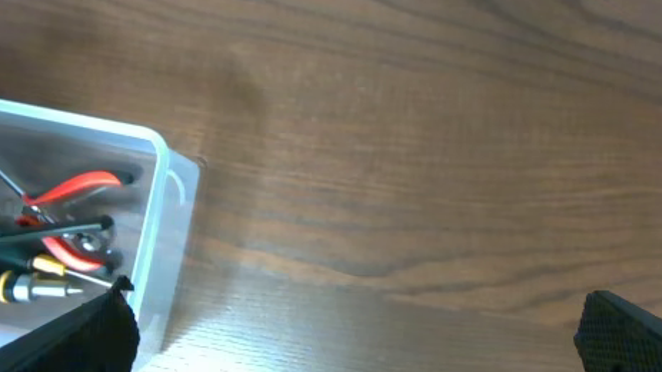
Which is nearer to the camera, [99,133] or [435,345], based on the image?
[435,345]

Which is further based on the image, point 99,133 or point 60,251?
point 99,133

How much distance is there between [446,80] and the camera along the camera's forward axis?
1.261 ft

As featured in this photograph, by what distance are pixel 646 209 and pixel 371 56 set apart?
25.9 centimetres

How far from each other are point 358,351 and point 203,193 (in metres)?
0.179

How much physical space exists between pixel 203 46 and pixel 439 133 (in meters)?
0.217

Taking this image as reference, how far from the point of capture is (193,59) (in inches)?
15.89

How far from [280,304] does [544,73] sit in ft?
0.951

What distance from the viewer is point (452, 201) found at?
1.234 ft

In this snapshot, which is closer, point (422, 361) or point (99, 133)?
point (422, 361)

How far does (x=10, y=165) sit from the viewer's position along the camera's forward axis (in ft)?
1.333

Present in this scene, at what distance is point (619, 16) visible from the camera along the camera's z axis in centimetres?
37.7

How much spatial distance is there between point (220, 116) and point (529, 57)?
267 mm

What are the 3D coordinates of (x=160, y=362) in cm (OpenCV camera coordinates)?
(-13.5, 14.1, 38.5)

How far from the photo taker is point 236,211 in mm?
390

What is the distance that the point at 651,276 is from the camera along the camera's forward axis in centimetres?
35.8

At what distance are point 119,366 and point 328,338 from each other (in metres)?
0.296

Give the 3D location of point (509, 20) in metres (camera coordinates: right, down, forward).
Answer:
(0.154, -0.142, 0.384)

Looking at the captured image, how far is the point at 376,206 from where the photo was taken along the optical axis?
381mm

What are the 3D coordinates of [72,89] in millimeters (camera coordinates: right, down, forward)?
(-225, -85, 410)

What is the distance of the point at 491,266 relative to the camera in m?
0.369
